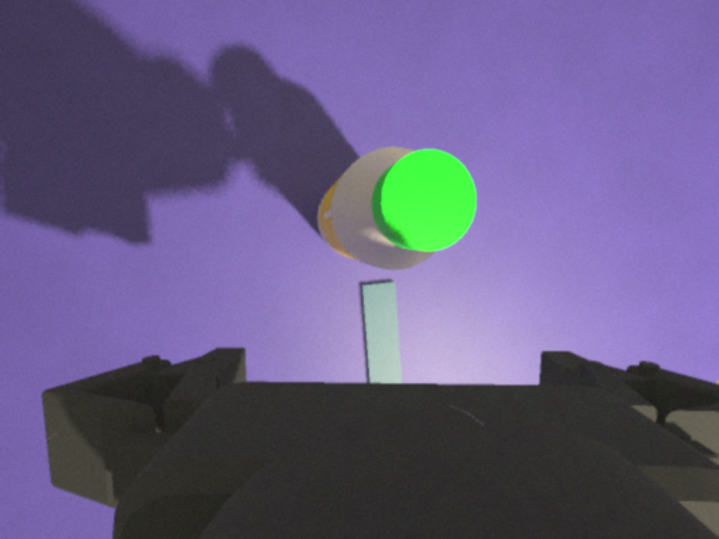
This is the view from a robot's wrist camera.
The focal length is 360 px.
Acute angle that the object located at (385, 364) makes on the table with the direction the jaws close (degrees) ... 85
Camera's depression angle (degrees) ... 78
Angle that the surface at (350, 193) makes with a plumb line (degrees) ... 26
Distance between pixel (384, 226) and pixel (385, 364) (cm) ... 14
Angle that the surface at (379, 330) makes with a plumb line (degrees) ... 90
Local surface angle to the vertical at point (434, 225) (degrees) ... 90
